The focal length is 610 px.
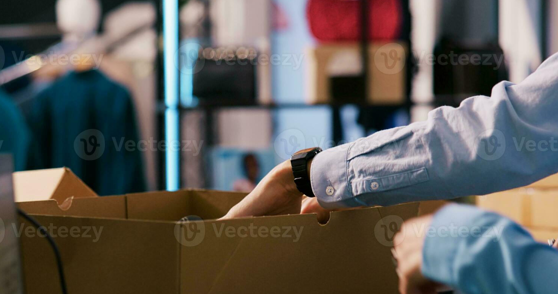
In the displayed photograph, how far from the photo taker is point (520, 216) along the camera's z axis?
5.01 ft

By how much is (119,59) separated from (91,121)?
60cm

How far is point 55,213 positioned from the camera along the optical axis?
848 millimetres

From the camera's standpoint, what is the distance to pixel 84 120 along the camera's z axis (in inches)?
117

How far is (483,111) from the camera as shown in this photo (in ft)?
2.57

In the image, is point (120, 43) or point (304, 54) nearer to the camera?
point (304, 54)

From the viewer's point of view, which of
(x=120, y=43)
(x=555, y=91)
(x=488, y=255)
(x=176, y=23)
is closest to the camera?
(x=488, y=255)

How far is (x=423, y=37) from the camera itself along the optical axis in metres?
3.03

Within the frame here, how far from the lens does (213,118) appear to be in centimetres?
315

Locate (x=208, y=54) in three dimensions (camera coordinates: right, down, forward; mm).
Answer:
(-329, -433, 2833)

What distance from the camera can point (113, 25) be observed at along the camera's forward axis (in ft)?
13.1

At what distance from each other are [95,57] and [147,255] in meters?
2.81

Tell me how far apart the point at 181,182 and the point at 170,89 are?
439 millimetres

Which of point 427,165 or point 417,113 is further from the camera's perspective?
point 417,113

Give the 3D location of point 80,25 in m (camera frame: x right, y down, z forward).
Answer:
(-0.98, -0.60, 3.01)

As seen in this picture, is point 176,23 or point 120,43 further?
point 120,43

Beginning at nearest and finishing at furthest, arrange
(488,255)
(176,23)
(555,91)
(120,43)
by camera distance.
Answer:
(488,255) < (555,91) < (176,23) < (120,43)

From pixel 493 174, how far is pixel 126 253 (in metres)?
0.47

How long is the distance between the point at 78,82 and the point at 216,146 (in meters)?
0.74

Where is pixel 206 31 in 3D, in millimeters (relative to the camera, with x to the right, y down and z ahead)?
(-374, -596, 3153)

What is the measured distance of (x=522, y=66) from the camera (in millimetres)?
2830

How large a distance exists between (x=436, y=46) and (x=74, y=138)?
1.79 m

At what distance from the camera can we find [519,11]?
286 centimetres
